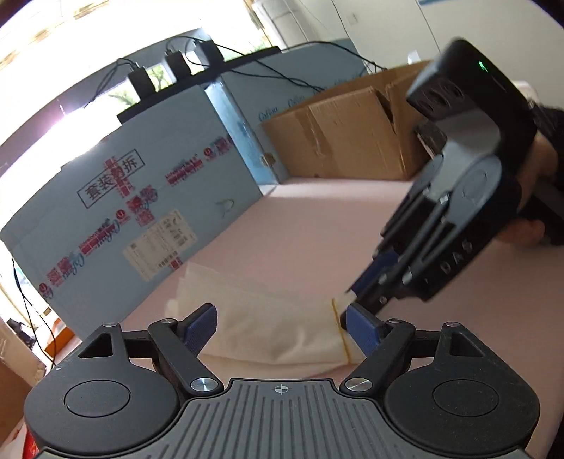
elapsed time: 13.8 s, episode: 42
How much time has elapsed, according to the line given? 13.8 s
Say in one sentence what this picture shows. A black mechanical gripper is at a white folded item on a pinkish tabletop, with boxes in the background.
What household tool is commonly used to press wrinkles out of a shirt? An iron
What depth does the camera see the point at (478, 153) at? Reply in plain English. Somewhere near 0.117 m.
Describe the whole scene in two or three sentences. A black mechanical hand or gripper reaches in from the right over a pale pink surface, touching a soft white folded item. Behind it stand a grey-blue box with red printing and a brown cardboard box. Black gripper parts fill the bottom edge of the view.
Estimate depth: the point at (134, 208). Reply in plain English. 0.400 m.
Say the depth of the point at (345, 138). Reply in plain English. The point at (345, 138) sits about 0.363 m away.
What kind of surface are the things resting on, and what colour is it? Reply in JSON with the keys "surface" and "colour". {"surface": "tabletop", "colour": "pale pink"}
